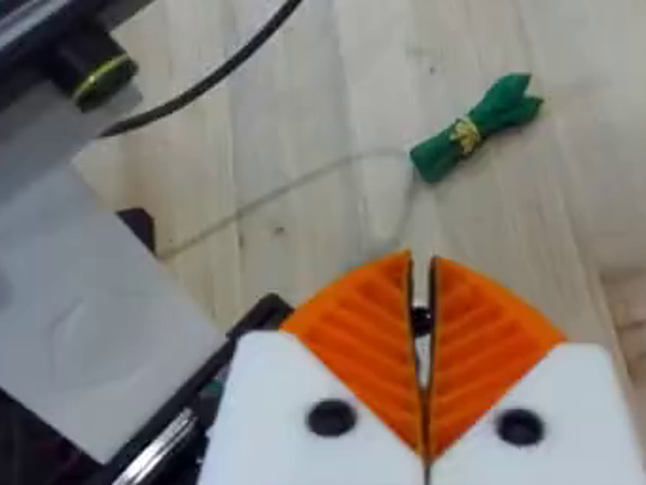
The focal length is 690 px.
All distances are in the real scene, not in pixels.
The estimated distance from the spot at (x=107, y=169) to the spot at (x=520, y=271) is 30.8 cm.
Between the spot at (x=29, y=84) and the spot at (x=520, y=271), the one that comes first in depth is the spot at (x=29, y=84).
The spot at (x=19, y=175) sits 19.9 cm from the camera.
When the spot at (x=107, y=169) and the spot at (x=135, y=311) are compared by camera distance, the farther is the spot at (x=107, y=169).
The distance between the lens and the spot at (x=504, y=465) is 13.0 cm.
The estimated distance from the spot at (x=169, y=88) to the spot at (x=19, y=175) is 36.4 cm.
